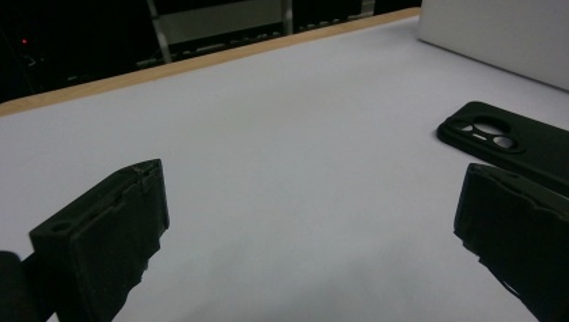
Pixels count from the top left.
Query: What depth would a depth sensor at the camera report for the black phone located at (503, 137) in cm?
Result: 24.5
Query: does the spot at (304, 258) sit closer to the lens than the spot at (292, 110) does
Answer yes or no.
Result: yes
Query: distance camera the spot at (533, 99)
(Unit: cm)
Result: 30.6
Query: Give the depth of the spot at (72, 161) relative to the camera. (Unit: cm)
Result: 25.4
